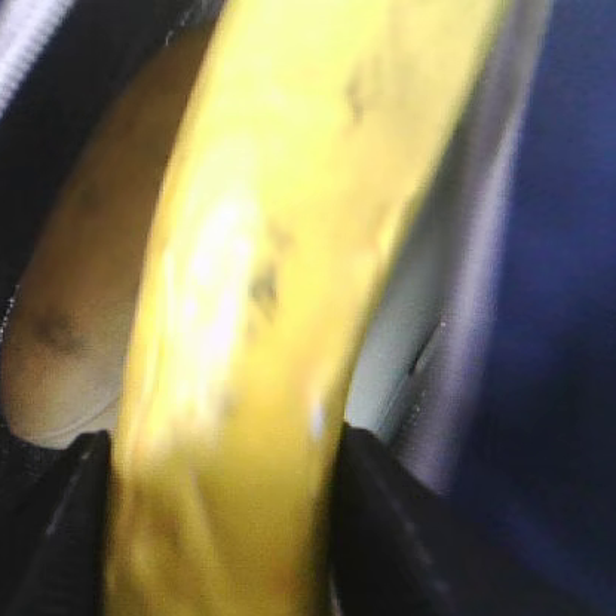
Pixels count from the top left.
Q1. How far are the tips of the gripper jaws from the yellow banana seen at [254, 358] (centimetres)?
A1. It measures 3.6 centimetres.

